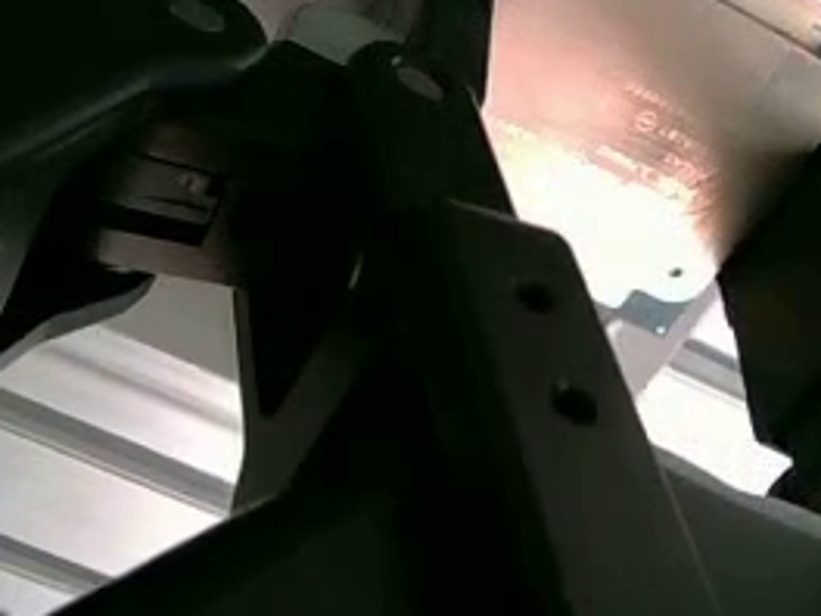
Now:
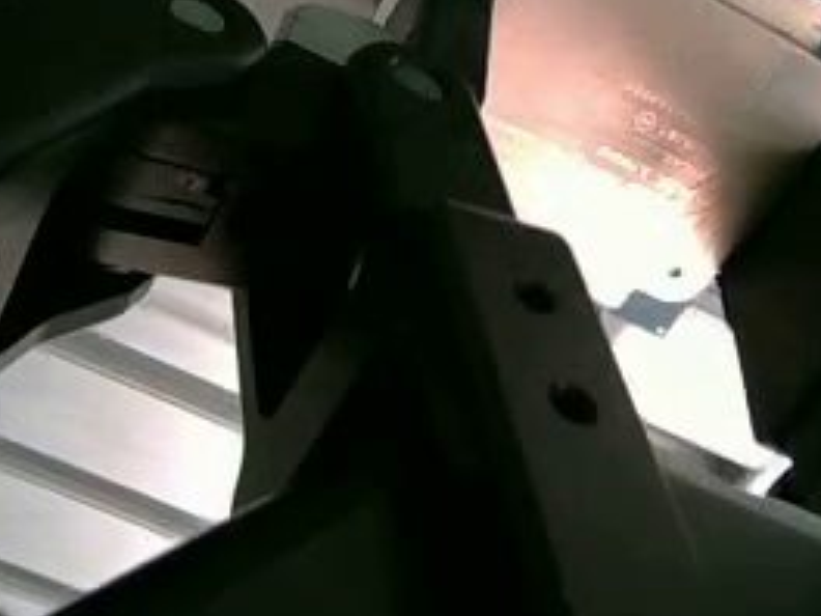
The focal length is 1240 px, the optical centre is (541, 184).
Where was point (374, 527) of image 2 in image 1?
on the gripper
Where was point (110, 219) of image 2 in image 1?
on the gripper
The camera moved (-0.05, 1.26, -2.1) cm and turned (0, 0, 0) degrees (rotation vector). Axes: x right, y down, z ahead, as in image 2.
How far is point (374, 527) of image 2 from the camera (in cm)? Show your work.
In image 1: it moves with the camera, so can't triangulate
Depth: about 7.4 cm
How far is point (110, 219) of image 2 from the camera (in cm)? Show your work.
In image 1: it moves with the camera, so can't triangulate
Depth: about 10.3 cm
